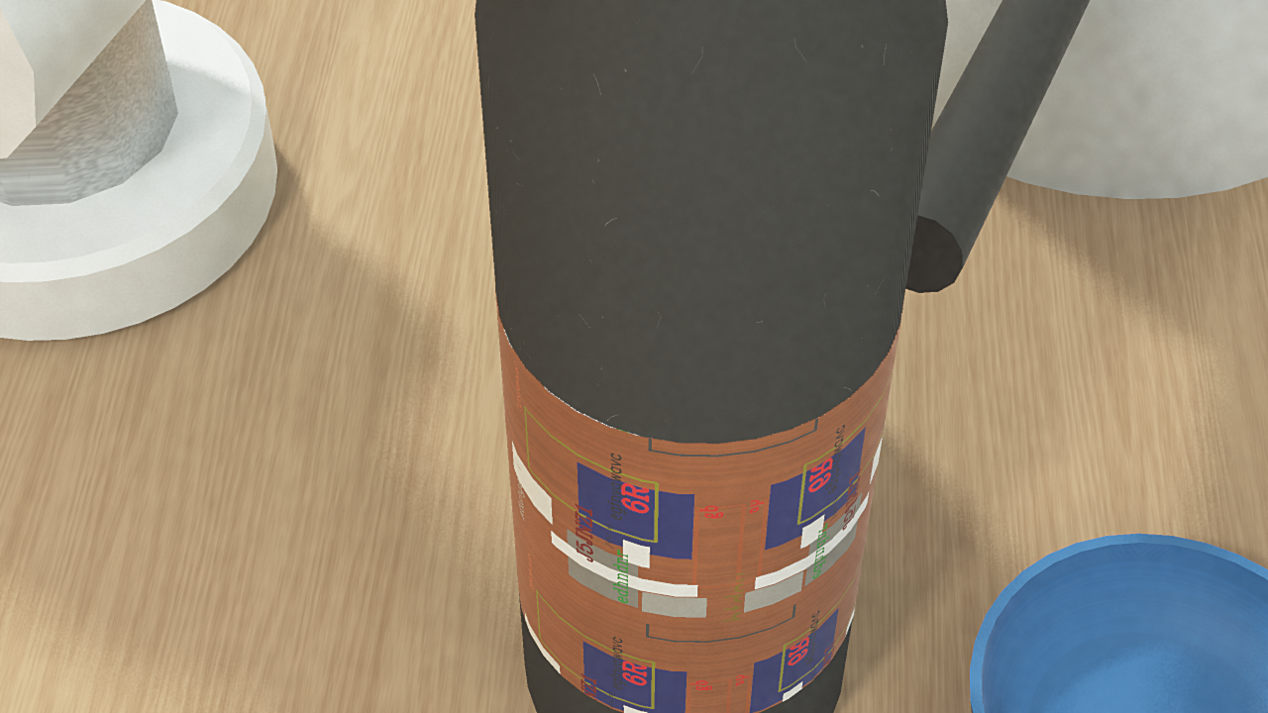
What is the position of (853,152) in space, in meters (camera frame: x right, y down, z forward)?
(0.038, -0.036, 0.354)

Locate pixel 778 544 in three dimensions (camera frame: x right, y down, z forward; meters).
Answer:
(0.032, 0.041, 0.442)

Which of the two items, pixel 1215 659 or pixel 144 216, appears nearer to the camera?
pixel 1215 659

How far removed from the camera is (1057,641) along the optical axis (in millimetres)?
548

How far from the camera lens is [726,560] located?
1.448 feet

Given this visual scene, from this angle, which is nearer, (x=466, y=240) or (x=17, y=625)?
(x=17, y=625)

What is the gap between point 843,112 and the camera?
0.349 m

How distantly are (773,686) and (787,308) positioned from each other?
14.4 cm

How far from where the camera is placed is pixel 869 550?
57.7 cm

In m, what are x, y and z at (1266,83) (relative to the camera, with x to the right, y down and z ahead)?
(0.198, -0.085, 0.630)

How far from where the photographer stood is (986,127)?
491 mm

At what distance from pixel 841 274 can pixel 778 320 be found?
0.015m

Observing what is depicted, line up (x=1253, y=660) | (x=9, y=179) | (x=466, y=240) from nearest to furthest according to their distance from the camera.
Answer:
(x=1253, y=660) < (x=9, y=179) < (x=466, y=240)

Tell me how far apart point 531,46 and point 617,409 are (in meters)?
0.084

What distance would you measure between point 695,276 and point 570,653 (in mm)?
154

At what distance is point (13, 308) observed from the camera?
1.999ft

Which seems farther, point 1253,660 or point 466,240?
point 466,240

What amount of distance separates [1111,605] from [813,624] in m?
0.114

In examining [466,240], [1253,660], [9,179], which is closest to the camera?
[1253,660]

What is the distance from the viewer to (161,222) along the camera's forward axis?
24.03 inches

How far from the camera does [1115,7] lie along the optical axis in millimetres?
603

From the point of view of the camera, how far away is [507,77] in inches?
14.18

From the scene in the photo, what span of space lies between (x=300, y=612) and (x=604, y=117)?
0.848 ft
